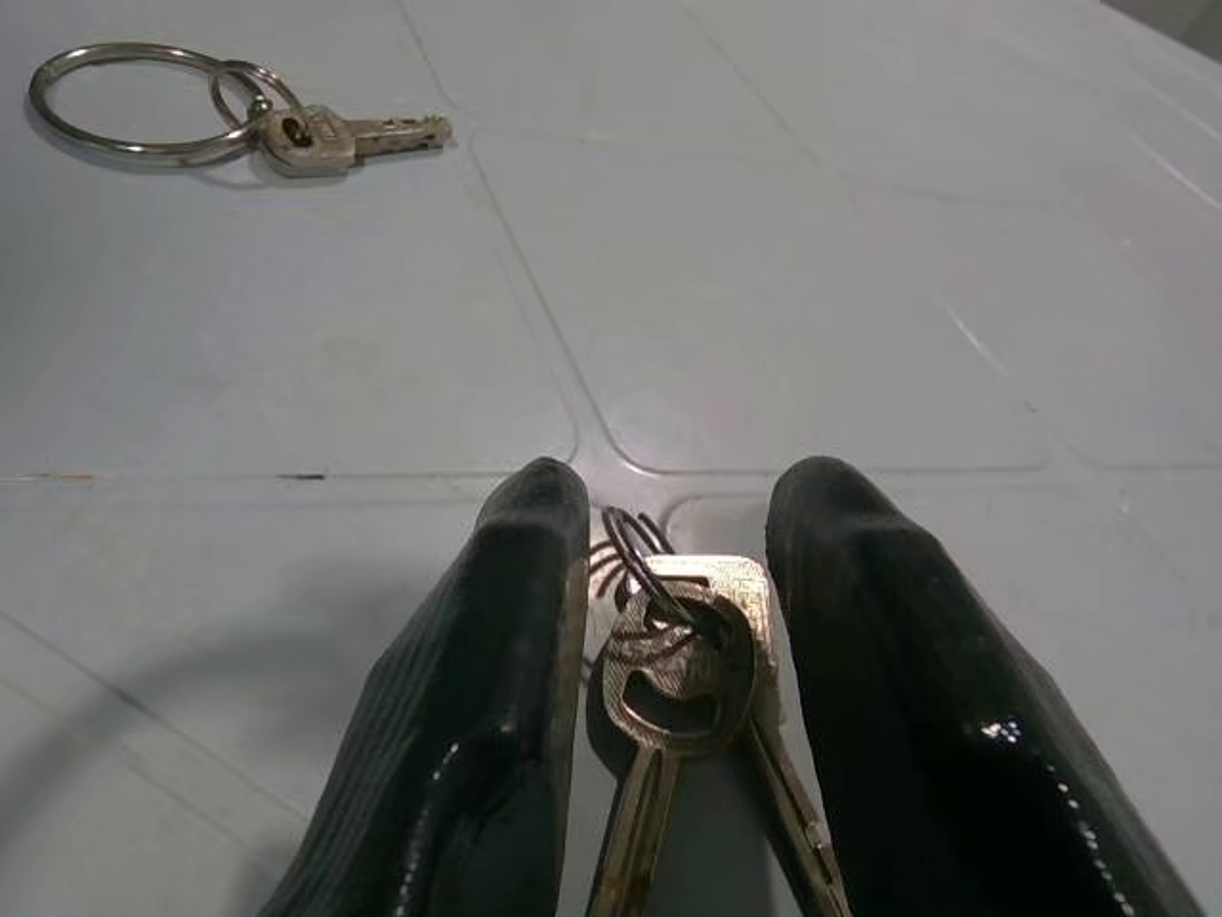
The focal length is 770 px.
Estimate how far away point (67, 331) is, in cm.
12.3
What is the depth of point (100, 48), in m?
0.167
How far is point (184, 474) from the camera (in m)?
0.114
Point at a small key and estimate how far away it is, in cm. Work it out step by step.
Location: (316, 144)
Opposite edges: (262, 141), (445, 141)
Size in pixels = 445 - 262 = 183 px
Physical size ≈ 4.2 cm
Distance = focal length × physical size / size in pixels = 770 × 4.2 / 183 = 17.7 cm
